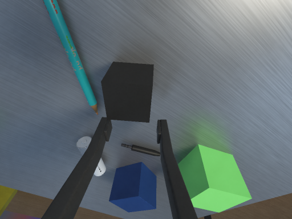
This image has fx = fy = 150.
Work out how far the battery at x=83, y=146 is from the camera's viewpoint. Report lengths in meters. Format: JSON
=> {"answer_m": 0.168}
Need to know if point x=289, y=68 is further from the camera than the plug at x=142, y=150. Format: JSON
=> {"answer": false}
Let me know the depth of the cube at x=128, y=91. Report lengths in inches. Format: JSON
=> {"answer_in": 3.8}
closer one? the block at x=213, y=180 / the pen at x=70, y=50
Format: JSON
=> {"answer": "pen"}
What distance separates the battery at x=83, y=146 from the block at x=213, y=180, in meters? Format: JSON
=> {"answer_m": 0.142}
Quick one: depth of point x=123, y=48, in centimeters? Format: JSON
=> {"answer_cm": 11.2}
